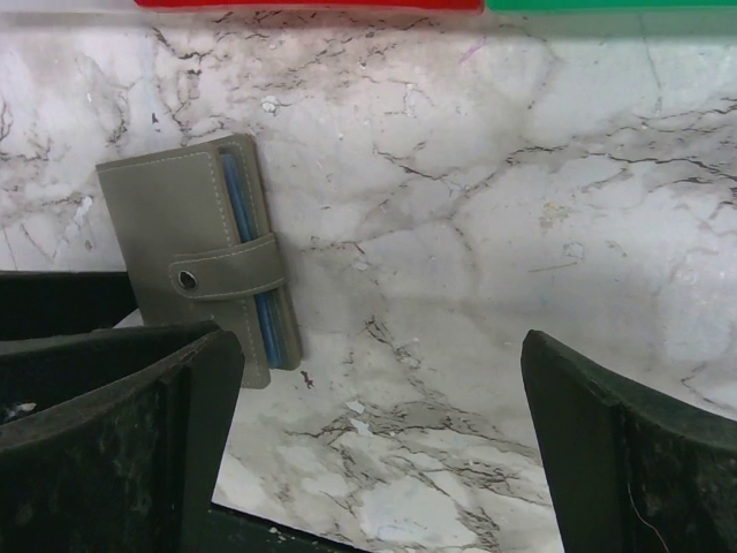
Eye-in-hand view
The point at (274, 399) lies at roughly 248 millimeters from the camera.
As for the point at (578, 516) and the point at (676, 88), the farther away is the point at (676, 88).
As far as I can tell, the point at (621, 213) is 161 millimeters from the camera.
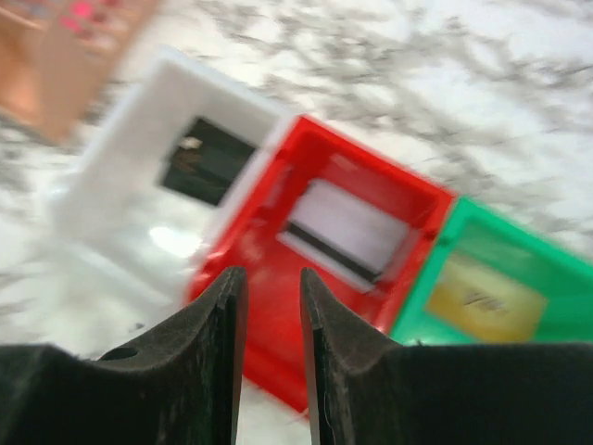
The point at (475, 42) lies at roughly 382 millimeters from the camera.
As far as I can tell, the point at (44, 317) is 323 millimeters from the camera.
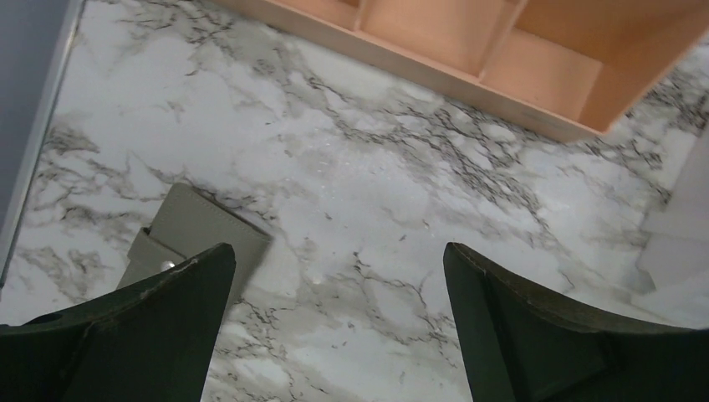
The point at (285, 55) lies at roughly 258 millimeters from the camera.
As far as I can tell, the point at (360, 354) is 267 millimeters from the camera.
